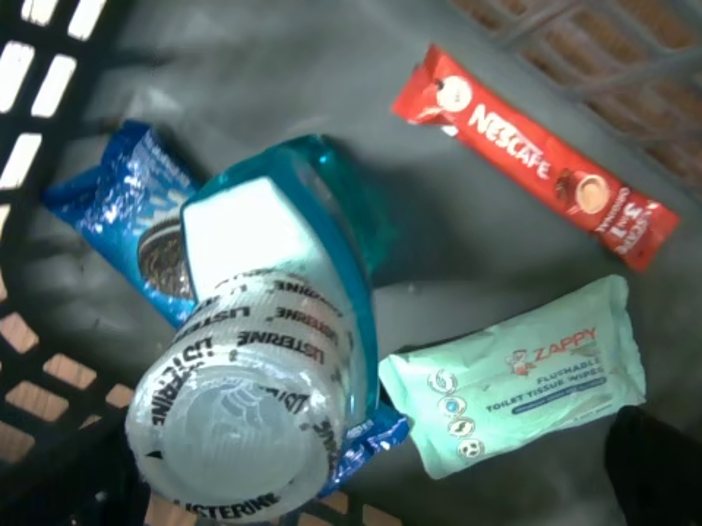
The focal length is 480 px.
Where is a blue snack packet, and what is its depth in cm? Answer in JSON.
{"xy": [120, 202], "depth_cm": 20.9}
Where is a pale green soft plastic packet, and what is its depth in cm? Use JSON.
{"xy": [543, 373], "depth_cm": 23.6}
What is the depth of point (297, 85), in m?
0.22
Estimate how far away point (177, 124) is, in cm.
21.8
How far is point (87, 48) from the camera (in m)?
0.19
